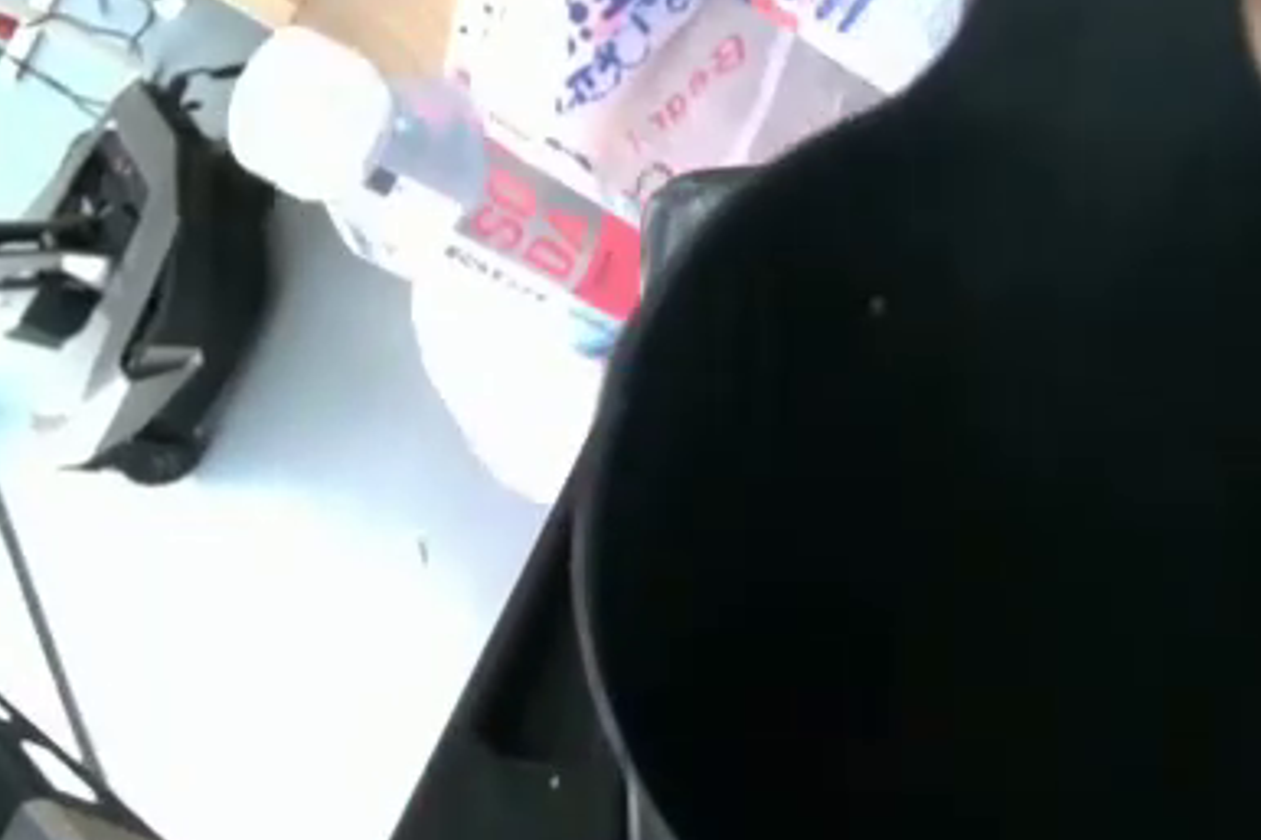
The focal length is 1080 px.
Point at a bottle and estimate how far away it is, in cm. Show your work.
Pixel: (370, 145)
Opposite edges: (382, 264), (486, 130)
Size in the image = √((486 − 382)² + (264 − 130)²) = 170 px
Real size ≈ 4.9 cm
Depth = focal length × real size / size in the image = 1080 × 4.9 / 170 = 31.1 cm
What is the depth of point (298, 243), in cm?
176.9
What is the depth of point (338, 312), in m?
1.690
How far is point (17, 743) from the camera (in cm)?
59.8
